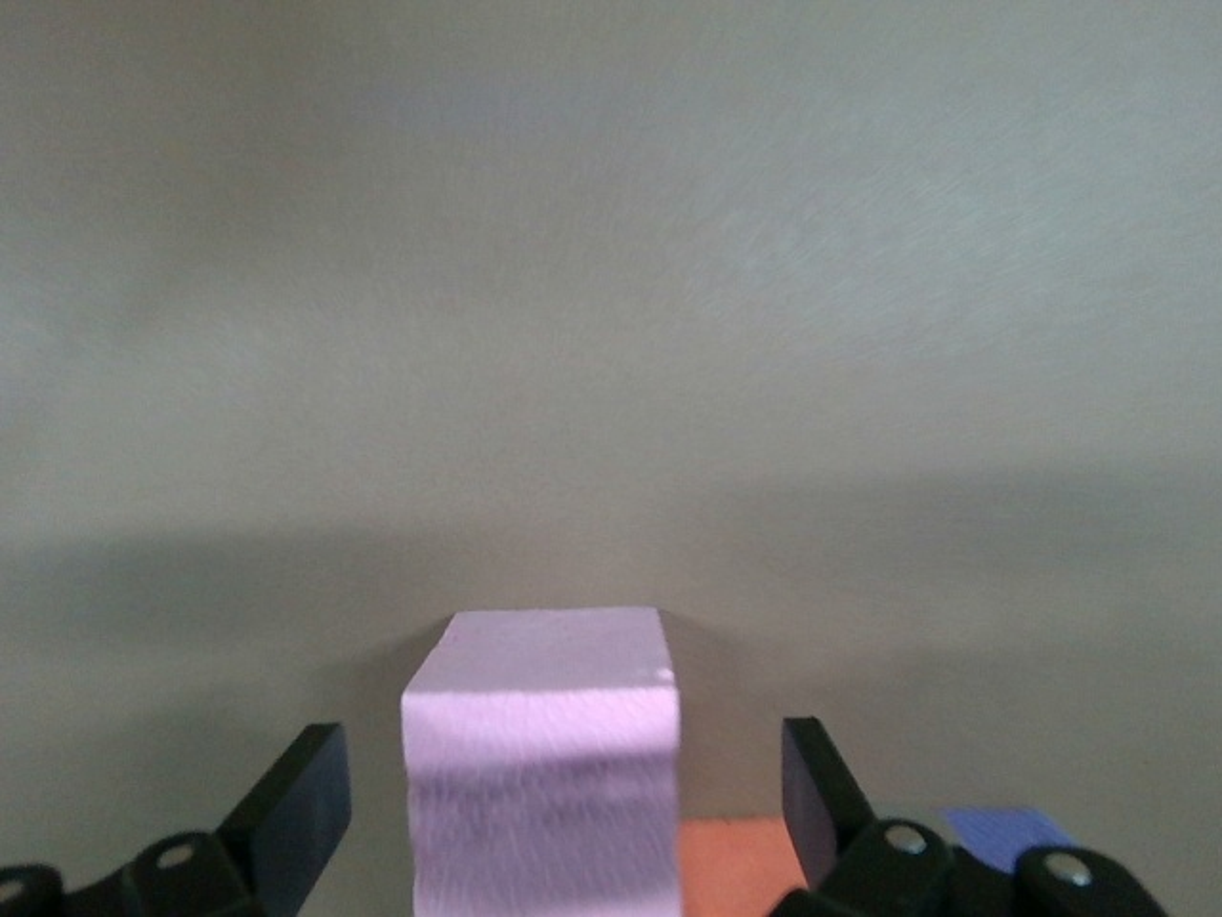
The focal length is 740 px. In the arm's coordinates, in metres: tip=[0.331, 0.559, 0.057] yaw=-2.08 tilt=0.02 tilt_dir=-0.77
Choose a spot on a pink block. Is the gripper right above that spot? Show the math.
Pink block: at (541, 715)
Going straight down, the gripper lands at: (566, 730)
Offset right in the image ≈ -0.005 m
Offset up in the image ≈ 0.004 m
Image right, in the arm's axes = (cos(yaw), sin(yaw)) = (cos(-2.08), sin(-2.08)) = (-0.487, -0.873)
Image up, in the arm's axes = (-sin(yaw), cos(yaw)) = (0.873, -0.487)
Move = offset right × image right + offset up × image up = -0.005 × (-0.487, -0.873) + 0.004 × (0.873, -0.487) = (0.006, 0.002) m
Target = tip + move = (0.331, 0.559) + (0.006, 0.002) = (0.337, 0.561) m
Distance to move = √(0.006² + 0.002²) = 0.006 m
Lined up (within 0.02 m)? 0.006 < 0.02, so yes
